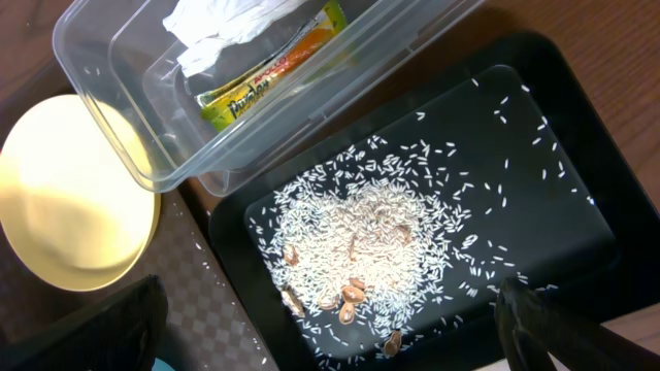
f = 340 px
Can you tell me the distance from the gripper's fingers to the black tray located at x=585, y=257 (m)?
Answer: 0.231 meters
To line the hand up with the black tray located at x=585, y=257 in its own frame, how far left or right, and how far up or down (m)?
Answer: 0.182 meters right, 0.074 meters down
